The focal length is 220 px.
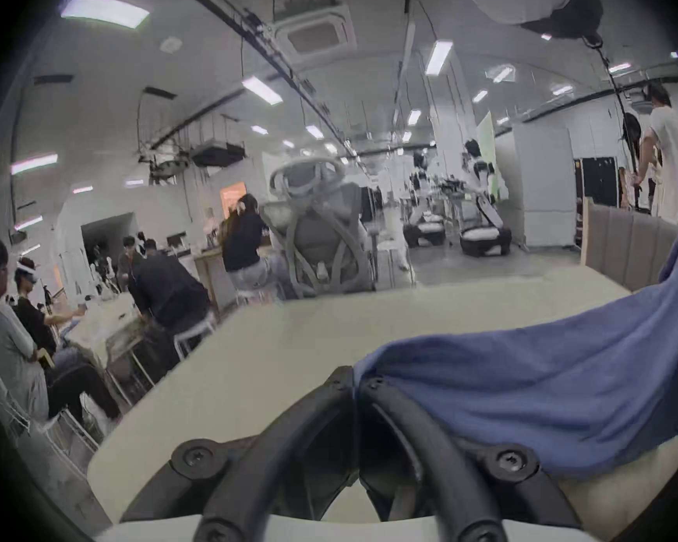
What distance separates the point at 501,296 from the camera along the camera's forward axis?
728 mm

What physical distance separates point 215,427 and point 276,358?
0.31 metres

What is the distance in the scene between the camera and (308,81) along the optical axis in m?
4.88

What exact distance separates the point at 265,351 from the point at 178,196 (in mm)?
7607

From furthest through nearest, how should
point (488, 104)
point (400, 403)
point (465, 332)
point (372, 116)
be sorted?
point (372, 116), point (488, 104), point (465, 332), point (400, 403)

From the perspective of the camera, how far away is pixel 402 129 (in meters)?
6.13

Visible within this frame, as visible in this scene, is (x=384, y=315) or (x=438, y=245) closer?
(x=384, y=315)

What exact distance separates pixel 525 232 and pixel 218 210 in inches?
315.01

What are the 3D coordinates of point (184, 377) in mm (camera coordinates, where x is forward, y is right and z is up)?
(619, -564, -376)

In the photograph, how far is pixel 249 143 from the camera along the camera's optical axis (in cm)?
630.1

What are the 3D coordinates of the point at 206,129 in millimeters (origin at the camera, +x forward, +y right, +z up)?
(5307, -4234, 4438)

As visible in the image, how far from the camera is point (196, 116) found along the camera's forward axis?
3.42m

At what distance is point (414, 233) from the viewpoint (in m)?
3.44

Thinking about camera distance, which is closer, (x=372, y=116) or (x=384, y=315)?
(x=384, y=315)

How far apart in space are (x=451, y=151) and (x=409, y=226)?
298.1 centimetres

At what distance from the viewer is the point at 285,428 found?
6.4 cm

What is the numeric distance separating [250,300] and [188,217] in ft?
21.92

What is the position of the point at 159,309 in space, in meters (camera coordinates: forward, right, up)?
(0.935, -0.969, -0.201)

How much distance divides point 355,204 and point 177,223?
713.9 cm

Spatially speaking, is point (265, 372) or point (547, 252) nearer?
point (265, 372)

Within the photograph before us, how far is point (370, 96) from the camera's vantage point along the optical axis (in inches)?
222.17

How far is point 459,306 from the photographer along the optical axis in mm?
750

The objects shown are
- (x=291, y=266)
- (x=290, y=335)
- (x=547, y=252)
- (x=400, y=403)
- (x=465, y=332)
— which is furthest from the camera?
(x=547, y=252)
